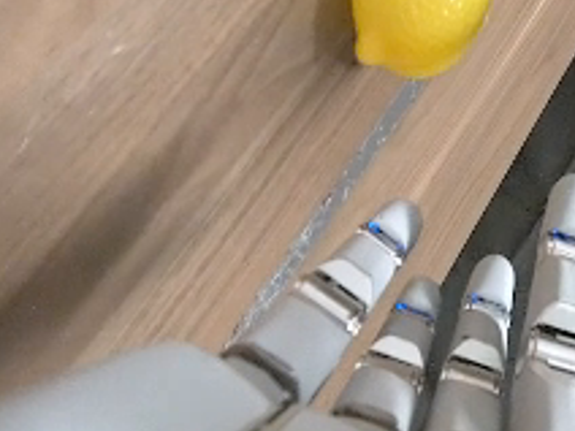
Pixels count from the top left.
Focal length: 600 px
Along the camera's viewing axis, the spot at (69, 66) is 0.208 m out.
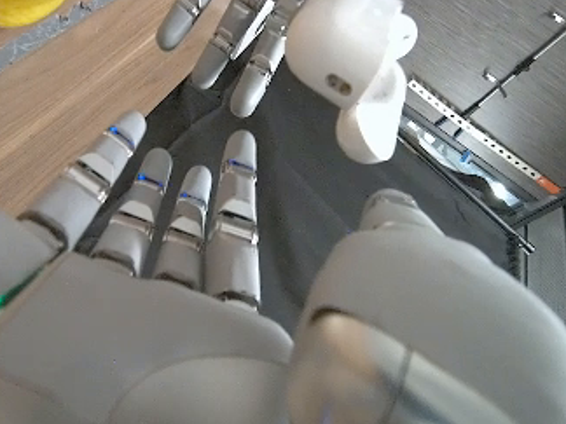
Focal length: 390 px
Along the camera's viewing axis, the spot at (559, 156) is 2.060 m out.
